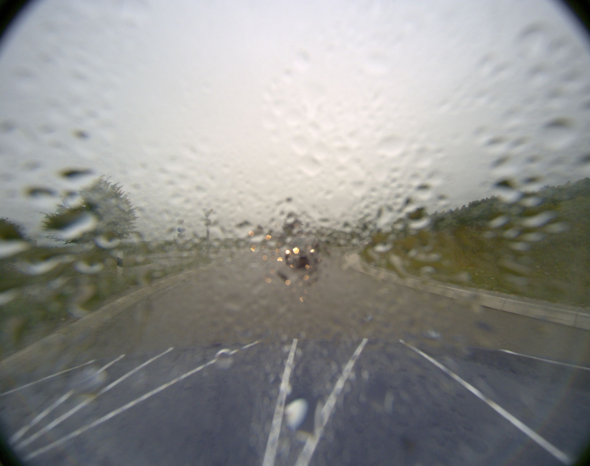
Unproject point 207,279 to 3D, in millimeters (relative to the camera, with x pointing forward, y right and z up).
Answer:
(8305, -3553, -1780)

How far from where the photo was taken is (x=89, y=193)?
1429 cm

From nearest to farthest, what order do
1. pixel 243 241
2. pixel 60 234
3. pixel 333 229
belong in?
pixel 60 234 → pixel 333 229 → pixel 243 241

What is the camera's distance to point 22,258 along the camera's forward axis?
10.3 metres

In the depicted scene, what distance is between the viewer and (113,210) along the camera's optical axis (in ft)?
47.8

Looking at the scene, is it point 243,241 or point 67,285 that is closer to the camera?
point 67,285

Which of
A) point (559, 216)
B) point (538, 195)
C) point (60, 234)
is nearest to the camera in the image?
point (559, 216)

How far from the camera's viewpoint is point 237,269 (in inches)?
413

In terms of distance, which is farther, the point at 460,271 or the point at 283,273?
the point at 283,273

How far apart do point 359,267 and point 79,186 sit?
63.8 ft

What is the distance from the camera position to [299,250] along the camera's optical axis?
32.9 ft

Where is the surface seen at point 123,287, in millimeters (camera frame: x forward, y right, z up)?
(5522, -4601, -1402)

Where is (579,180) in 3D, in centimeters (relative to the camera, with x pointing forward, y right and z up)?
(3944, 5387, 1042)

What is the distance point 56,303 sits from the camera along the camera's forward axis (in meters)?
4.33

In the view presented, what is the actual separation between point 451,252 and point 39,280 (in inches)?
617

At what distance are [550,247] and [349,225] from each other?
3457 centimetres

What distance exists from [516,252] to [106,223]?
21091 mm

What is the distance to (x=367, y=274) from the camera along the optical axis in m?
7.40

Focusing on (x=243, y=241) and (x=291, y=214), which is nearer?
(x=291, y=214)

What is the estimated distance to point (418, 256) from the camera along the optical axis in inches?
341

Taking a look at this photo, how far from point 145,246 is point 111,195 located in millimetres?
19766

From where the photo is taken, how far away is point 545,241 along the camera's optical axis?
7.25 meters

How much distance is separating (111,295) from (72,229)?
1178 centimetres
